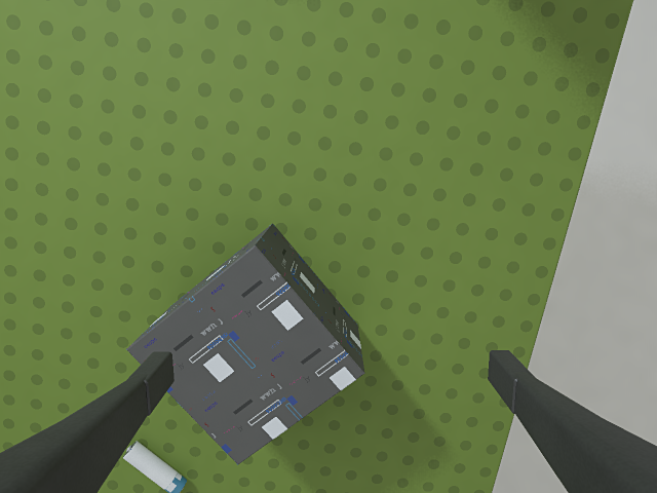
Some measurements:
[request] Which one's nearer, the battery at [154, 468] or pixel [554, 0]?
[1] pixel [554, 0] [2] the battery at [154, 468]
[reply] 1
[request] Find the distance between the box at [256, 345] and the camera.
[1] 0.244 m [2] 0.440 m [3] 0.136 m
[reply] 1
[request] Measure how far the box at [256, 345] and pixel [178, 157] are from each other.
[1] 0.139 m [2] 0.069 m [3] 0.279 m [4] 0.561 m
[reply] 1
